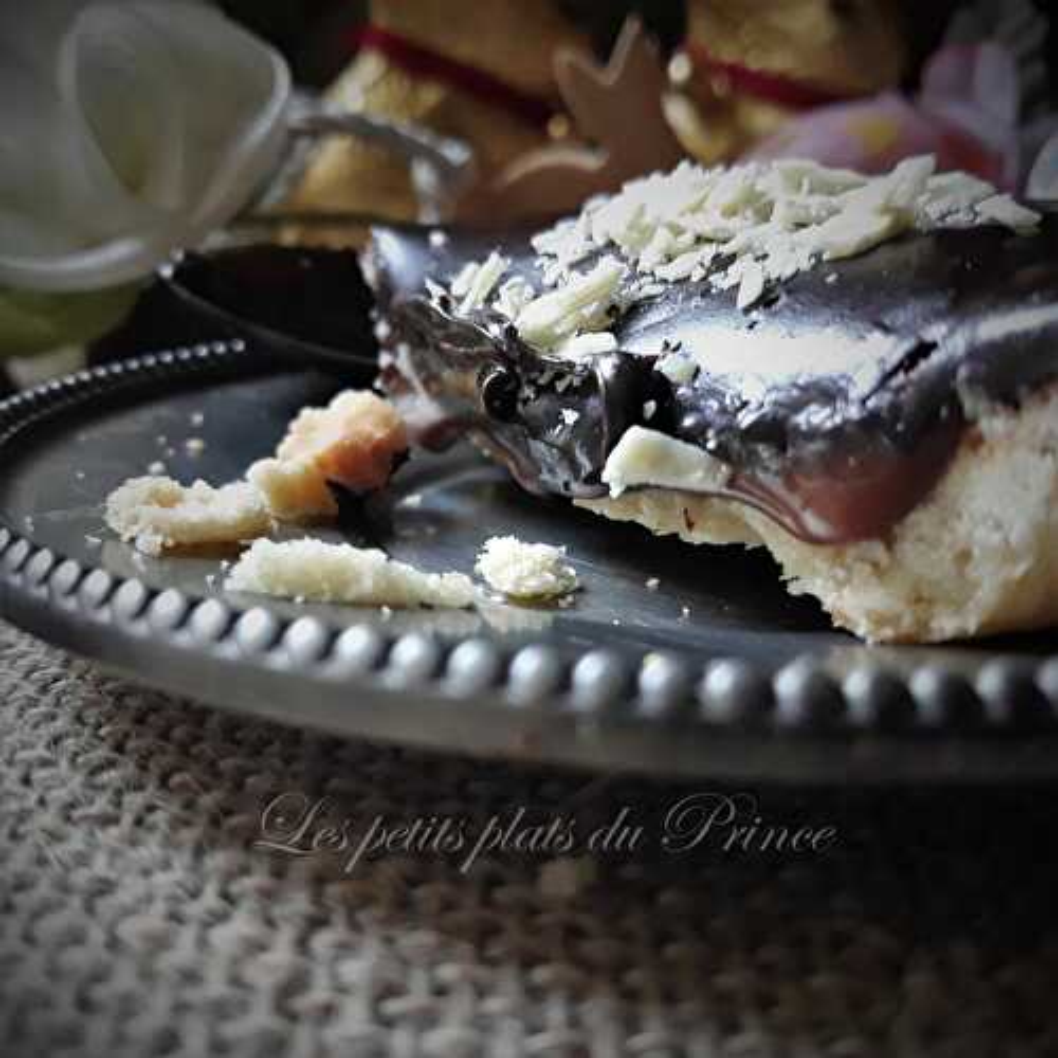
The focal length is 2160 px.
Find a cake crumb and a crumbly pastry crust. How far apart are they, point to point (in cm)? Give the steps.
Cake crumb: at (343, 576), depth ≈ 23.7 cm
Crumbly pastry crust: at (185, 513), depth ≈ 25.8 cm
Offset in the image plane ≈ 2.2 cm
Depth offset = 25.8 − 23.7 = 2.1 cm
Straight-line distance = √(offset in the image plane² + depth offset²) = √(2.2² + 2.1²) = 3.0 cm
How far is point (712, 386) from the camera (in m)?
0.249
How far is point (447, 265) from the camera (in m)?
0.302
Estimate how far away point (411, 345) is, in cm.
30.5
